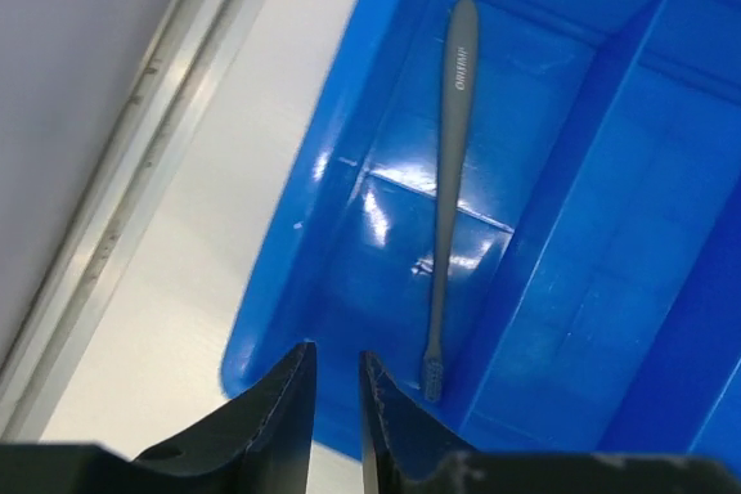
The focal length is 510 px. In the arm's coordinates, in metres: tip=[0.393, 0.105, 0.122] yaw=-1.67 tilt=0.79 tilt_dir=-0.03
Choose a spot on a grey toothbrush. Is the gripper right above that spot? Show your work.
Grey toothbrush: at (462, 35)
Spot straight below the gripper: (358, 317)
Error right in the picture ~ 0.046 m
Error up in the picture ~ 0.127 m
Picture right, in the arm's axes = (cos(yaw), sin(yaw)) = (cos(-1.67), sin(-1.67)) = (-0.099, -0.995)
Picture up, in the arm's axes = (-sin(yaw), cos(yaw)) = (0.995, -0.099)
Move = error right * picture right + error up * picture up = 0.046 * (-0.099, -0.995) + 0.127 * (0.995, -0.099) = (0.122, -0.058) m
Goal = tip + move = (0.393, 0.105) + (0.122, -0.058) = (0.515, 0.047) m
Length of the move = sqrt(0.122**2 + (-0.058)**2) = 0.135 m
Lined up (within 0.02 m)? 0.135 >= 0.02, so no
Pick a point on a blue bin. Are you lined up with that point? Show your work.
Blue bin: at (607, 292)
Spot straight below the gripper: (358, 317)
Error right in the picture ~ 0.118 m
Error up in the picture ~ 0.014 m
Picture right, in the arm's axes = (cos(yaw), sin(yaw)) = (cos(-1.67), sin(-1.67)) = (-0.099, -0.995)
Picture up, in the arm's axes = (-sin(yaw), cos(yaw)) = (0.995, -0.099)
Move = error right * picture right + error up * picture up = 0.118 * (-0.099, -0.995) + 0.014 * (0.995, -0.099) = (0.002, -0.119) m
Goal = tip + move = (0.393, 0.105) + (0.002, -0.119) = (0.395, -0.014) m
Length of the move = sqrt(0.002**2 + (-0.119)**2) = 0.119 m
Lined up (within 0.02 m)? 0.119 >= 0.02, so no
